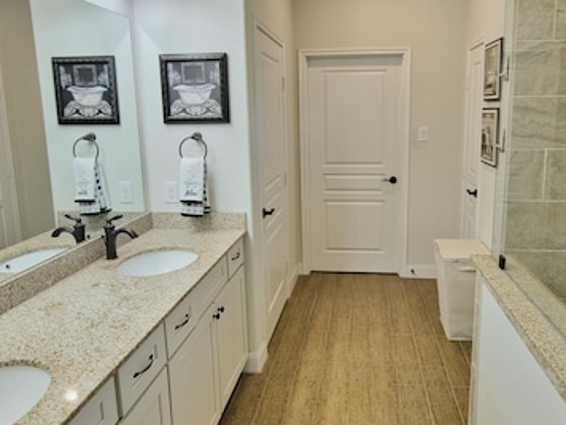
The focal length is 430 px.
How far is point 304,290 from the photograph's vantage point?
3756 mm

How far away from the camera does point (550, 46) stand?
199cm

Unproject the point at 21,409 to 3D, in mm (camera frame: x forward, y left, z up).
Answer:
(1236, 682, -515)

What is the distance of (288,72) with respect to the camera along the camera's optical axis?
11.4 ft

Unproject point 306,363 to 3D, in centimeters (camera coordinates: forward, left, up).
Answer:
(272, -16, -93)

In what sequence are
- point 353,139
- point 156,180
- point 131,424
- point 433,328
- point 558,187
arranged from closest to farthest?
point 131,424, point 558,187, point 156,180, point 433,328, point 353,139

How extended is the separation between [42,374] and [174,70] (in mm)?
1601

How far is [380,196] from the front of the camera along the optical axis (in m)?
3.89

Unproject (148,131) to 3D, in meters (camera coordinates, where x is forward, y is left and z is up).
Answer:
(2.42, 0.73, 0.46)

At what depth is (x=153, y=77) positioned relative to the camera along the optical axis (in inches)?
93.1

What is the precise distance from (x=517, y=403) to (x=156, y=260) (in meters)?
1.68

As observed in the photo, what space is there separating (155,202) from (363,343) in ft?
5.34

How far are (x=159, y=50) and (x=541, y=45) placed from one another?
199 cm

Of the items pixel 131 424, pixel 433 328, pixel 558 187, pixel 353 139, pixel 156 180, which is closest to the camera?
pixel 131 424

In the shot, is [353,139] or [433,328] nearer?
[433,328]

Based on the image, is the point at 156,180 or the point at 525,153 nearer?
the point at 525,153

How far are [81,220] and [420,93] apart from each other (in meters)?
2.80

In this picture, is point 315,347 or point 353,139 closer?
point 315,347

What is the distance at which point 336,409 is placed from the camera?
231cm

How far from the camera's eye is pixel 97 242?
6.91 ft

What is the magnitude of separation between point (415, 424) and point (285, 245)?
5.25 ft

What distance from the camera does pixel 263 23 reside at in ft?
8.41

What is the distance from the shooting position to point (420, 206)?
376 cm
